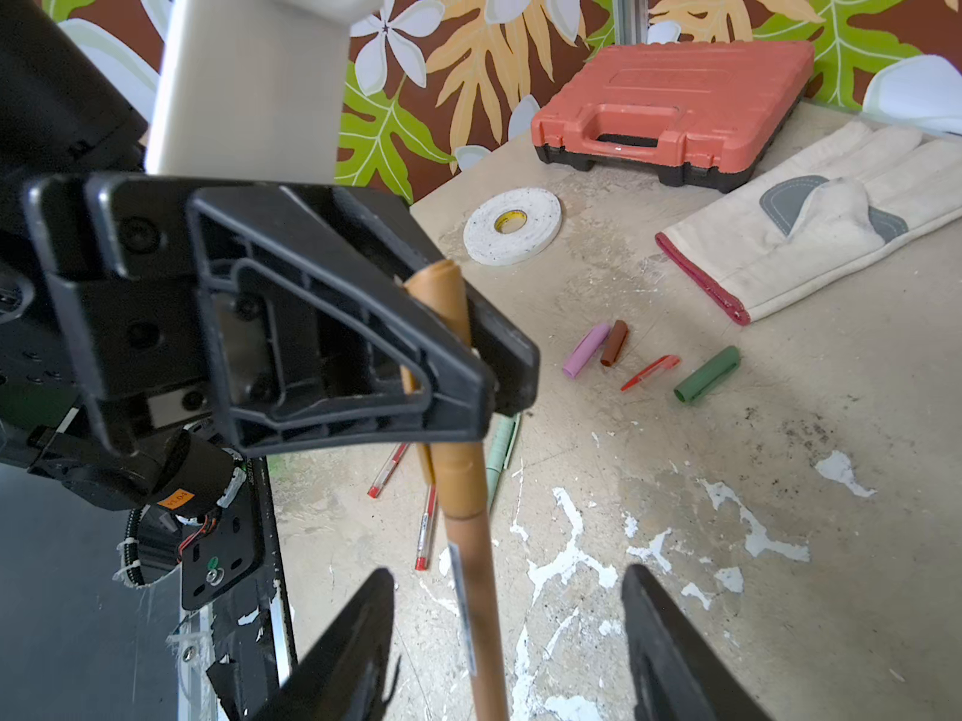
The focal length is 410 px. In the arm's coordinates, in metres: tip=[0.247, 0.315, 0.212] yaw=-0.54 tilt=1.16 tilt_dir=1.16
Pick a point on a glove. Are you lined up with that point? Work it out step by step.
Glove: pixel (833, 232)
Where the gripper would land, going straight down: (595, 667)
Offset right in the image ≈ 0.236 m
Offset up in the image ≈ 0.275 m
Image right, in the arm's axes = (cos(yaw), sin(yaw)) = (cos(-0.54), sin(-0.54)) = (0.858, -0.514)
Image up, in the arm's axes = (-sin(yaw), cos(yaw)) = (0.514, 0.858)
Move = offset right × image right + offset up × image up = 0.236 × (0.858, -0.514) + 0.275 × (0.514, 0.858) = (0.344, 0.115) m
Target = tip + move = (0.247, 0.315) + (0.344, 0.115) = (0.591, 0.430) m
Distance to move = √(0.344² + 0.115²) = 0.363 m
Lined up (within 0.02 m)? 0.363 ≥ 0.02, so no
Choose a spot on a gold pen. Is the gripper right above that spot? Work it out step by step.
Gold pen: pixel (471, 594)
Where the gripper would land, going straight down: (595, 667)
Offset right in the image ≈ -0.013 m
Offset up in the image ≈ 0.003 m
Image right, in the arm's axes = (cos(yaw), sin(yaw)) = (cos(-0.54), sin(-0.54)) = (0.858, -0.514)
Image up, in the arm's axes = (-sin(yaw), cos(yaw)) = (0.514, 0.858)
Move = offset right × image right + offset up × image up = -0.013 × (0.858, -0.514) + 0.003 × (0.514, 0.858) = (-0.010, 0.009) m
Target = tip + move = (0.247, 0.315) + (-0.010, 0.009) = (0.237, 0.324) m
Distance to move = √((-0.010)² + 0.009²) = 0.013 m
Lined up (within 0.02 m)? 0.013 < 0.02, so yes
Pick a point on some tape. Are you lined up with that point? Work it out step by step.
Tape: pixel (512, 224)
Where the gripper would land, going straight down: (595, 667)
Offset right in the image ≈ -0.044 m
Offset up in the image ≈ 0.411 m
Image right, in the arm's axes = (cos(yaw), sin(yaw)) = (cos(-0.54), sin(-0.54)) = (0.858, -0.514)
Image up, in the arm's axes = (-sin(yaw), cos(yaw)) = (0.514, 0.858)
Move = offset right × image right + offset up × image up = -0.044 × (0.858, -0.514) + 0.411 × (0.514, 0.858) = (0.174, 0.375) m
Target = tip + move = (0.247, 0.315) + (0.174, 0.375) = (0.421, 0.690) m
Distance to move = √(0.174² + 0.375²) = 0.413 m
Lined up (within 0.02 m)? 0.413 ≥ 0.02, so no
